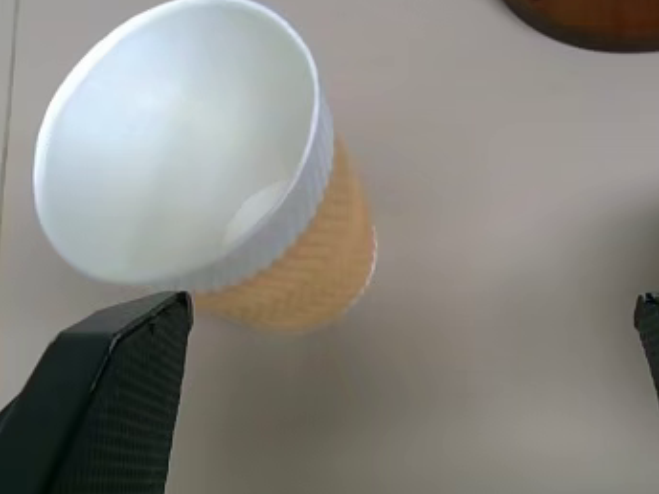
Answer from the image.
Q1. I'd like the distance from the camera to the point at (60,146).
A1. The point at (60,146) sits about 7.2in away.

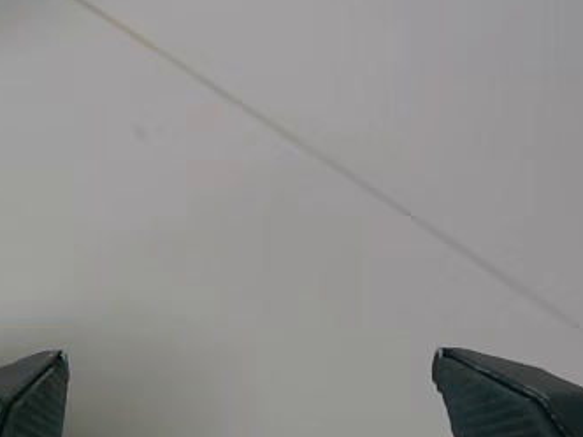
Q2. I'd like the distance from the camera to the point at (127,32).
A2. The point at (127,32) sits about 14.5in away.

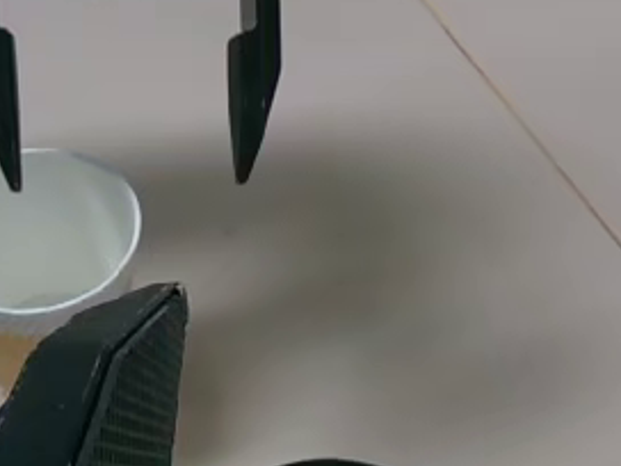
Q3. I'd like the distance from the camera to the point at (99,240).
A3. The point at (99,240) sits about 13.3in away.

